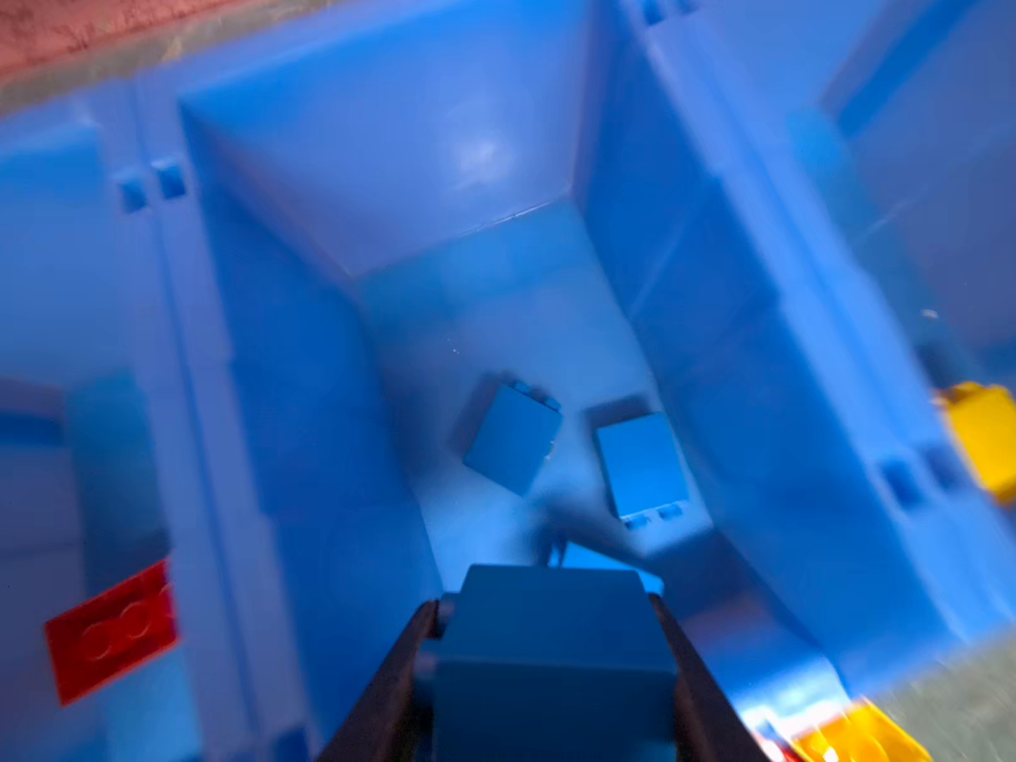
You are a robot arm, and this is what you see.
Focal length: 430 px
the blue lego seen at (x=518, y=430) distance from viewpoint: 19.2 centimetres
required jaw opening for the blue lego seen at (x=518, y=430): 3.2 centimetres
